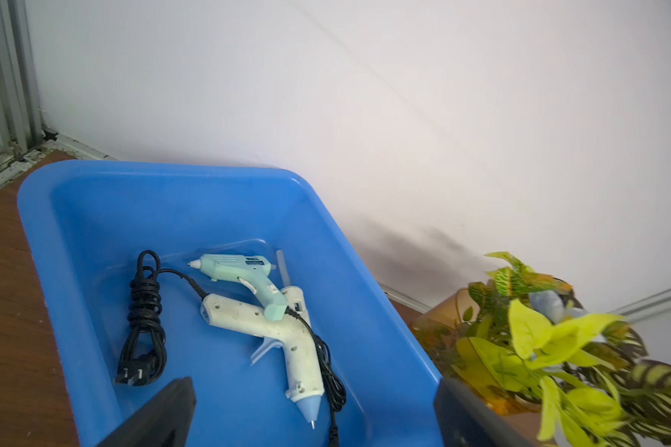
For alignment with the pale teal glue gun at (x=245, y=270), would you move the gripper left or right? That's left.
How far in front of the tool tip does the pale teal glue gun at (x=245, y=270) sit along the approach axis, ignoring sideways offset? Approx. 23.2 centimeters.
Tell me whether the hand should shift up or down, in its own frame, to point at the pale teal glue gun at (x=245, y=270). It's down in the gripper's frame.
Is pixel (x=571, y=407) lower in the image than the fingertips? Yes.
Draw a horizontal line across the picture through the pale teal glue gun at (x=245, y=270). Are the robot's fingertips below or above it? In the picture, the robot's fingertips are below the pale teal glue gun at (x=245, y=270).
